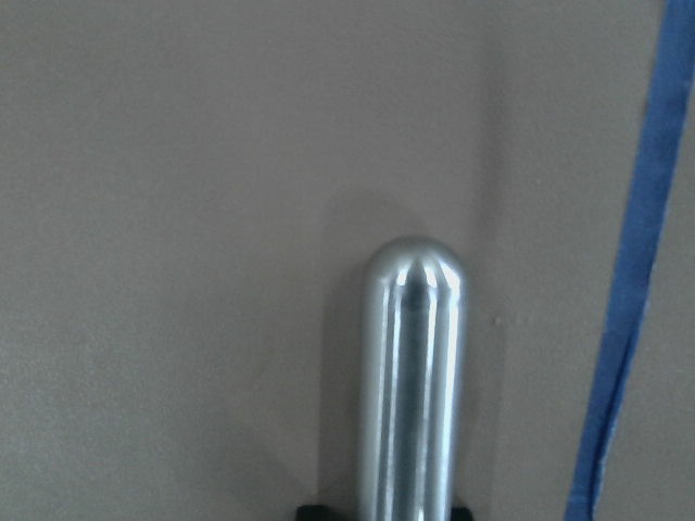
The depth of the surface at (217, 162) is 12.1 cm.
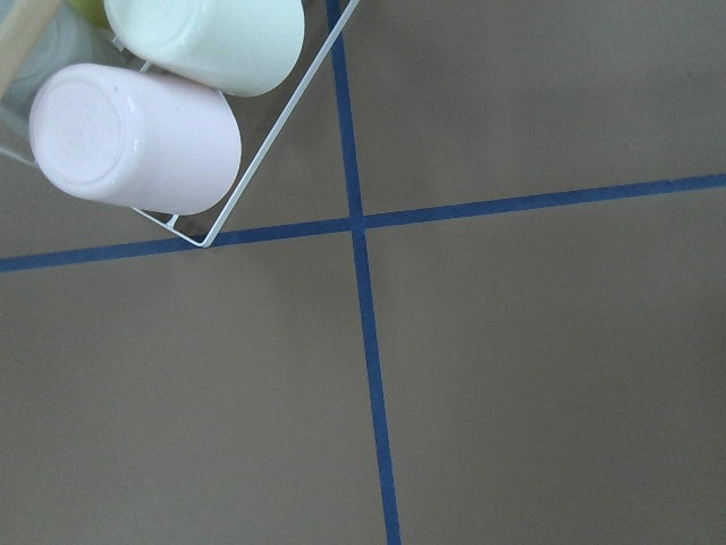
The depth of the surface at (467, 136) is 38.8 cm.
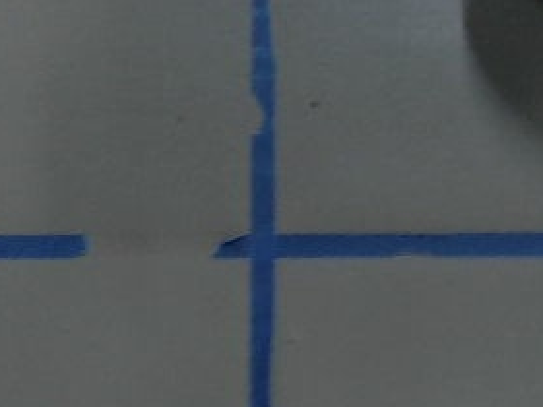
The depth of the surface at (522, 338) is 33.8 cm.
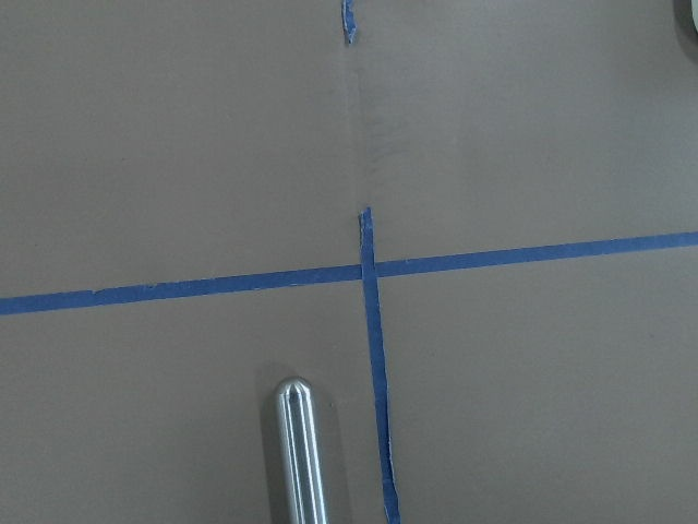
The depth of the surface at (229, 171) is 31.2 cm.
